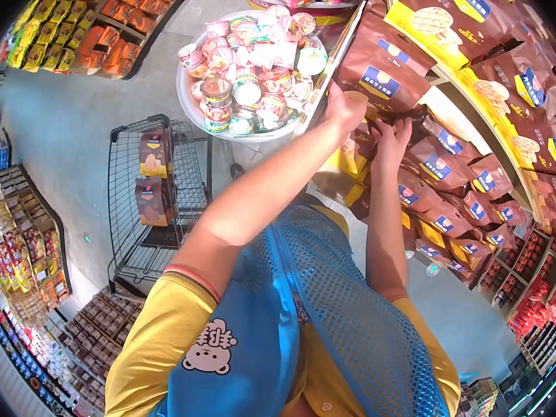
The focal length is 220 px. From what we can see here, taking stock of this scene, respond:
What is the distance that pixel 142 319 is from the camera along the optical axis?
6.73 inches

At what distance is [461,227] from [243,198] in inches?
24.80

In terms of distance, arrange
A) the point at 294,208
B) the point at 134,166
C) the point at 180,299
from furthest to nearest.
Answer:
the point at 134,166
the point at 294,208
the point at 180,299

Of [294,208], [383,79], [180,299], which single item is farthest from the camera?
[294,208]

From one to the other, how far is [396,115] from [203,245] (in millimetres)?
591

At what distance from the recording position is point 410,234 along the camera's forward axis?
489mm

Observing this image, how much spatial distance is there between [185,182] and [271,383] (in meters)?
1.014

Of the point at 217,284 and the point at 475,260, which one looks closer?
the point at 217,284

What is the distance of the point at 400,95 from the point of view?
0.347 metres

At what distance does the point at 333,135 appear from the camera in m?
0.298

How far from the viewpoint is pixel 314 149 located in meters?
0.291

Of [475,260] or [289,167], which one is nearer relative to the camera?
[289,167]

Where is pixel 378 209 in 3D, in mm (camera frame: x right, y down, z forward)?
(188, 1, 373)

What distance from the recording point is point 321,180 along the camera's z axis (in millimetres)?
675

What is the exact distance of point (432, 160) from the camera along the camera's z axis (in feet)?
1.255

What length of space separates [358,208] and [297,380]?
514mm

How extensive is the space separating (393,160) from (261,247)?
276mm

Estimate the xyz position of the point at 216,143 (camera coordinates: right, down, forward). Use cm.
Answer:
(-45.9, -48.6, 150.4)

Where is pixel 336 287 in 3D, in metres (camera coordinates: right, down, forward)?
(0.071, 0.094, 0.239)

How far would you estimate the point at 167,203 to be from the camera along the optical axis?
3.166ft

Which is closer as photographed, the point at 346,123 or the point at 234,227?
the point at 234,227

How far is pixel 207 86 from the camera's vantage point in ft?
1.865

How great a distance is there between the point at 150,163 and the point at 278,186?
0.945 meters
